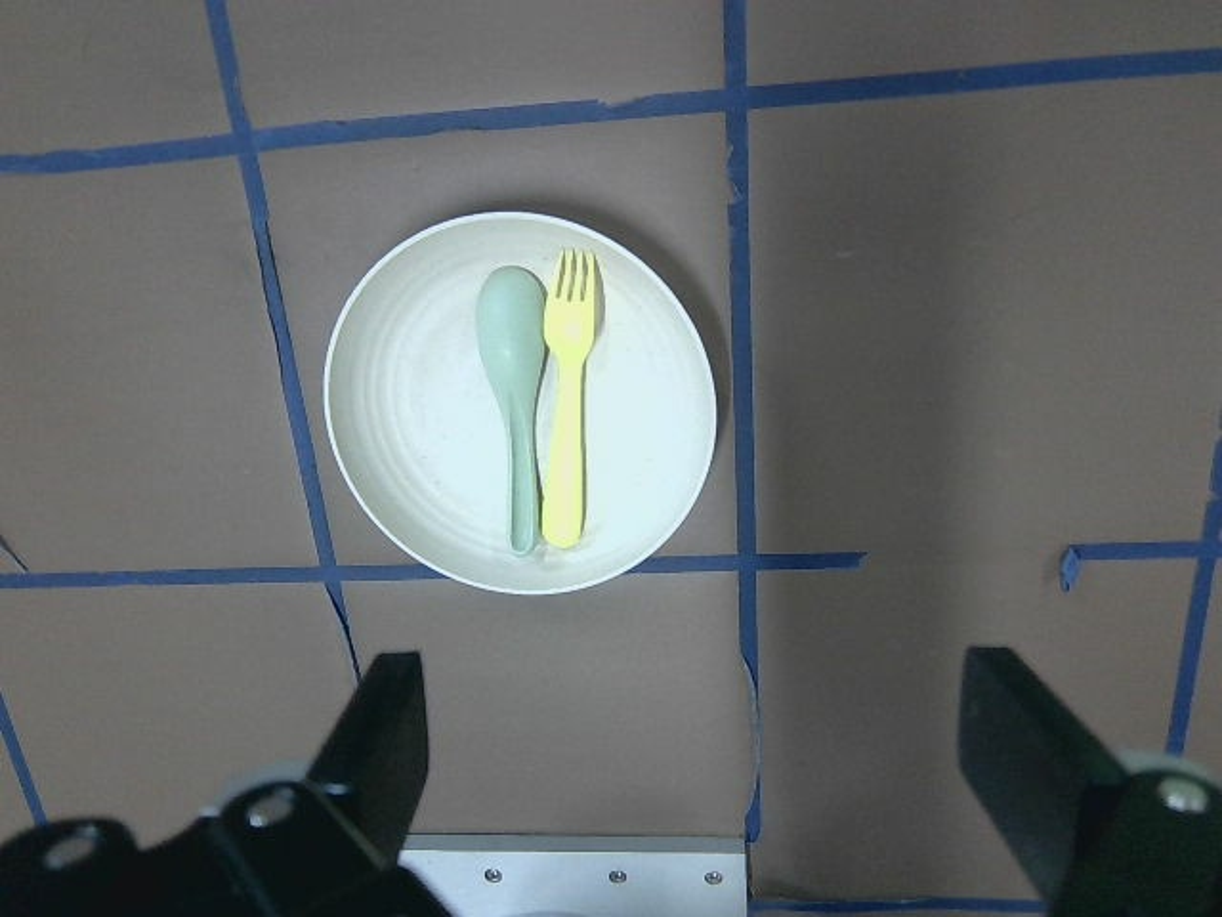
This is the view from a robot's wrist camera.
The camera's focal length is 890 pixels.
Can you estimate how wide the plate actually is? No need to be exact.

199 millimetres

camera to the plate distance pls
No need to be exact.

481 millimetres

